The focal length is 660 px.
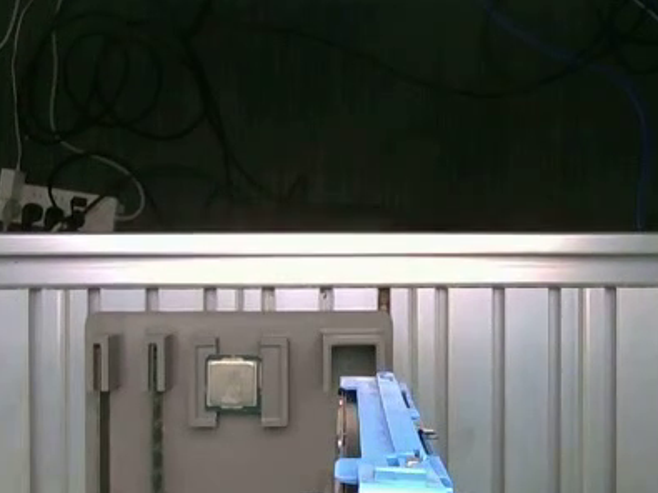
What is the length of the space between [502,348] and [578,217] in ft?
3.067

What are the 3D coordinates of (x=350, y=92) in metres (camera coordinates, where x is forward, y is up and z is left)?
(1.310, 0.303, -0.044)

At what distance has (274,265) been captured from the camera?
0.457 metres

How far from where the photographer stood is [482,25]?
4.300ft

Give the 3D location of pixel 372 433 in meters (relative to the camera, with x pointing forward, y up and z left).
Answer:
(0.171, -0.049, -0.011)

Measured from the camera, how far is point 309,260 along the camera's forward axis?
1.501 ft

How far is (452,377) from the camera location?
1.491ft

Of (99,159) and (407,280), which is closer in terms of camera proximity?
(407,280)

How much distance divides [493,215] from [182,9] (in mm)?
738

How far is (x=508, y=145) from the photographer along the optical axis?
1.305 m

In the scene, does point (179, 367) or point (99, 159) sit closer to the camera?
point (179, 367)

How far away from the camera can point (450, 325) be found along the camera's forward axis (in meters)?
0.456

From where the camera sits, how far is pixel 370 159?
130.5 centimetres

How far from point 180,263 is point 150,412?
101 millimetres

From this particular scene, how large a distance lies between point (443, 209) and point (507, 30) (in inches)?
14.86

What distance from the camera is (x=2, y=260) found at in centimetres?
45.9

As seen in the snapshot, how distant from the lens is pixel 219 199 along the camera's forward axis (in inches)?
51.37

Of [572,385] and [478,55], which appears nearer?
[572,385]

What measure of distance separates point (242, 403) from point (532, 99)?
1.065 m

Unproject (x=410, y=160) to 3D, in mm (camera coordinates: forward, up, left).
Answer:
(1304, 169, -162)

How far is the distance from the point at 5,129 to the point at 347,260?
43.57 inches
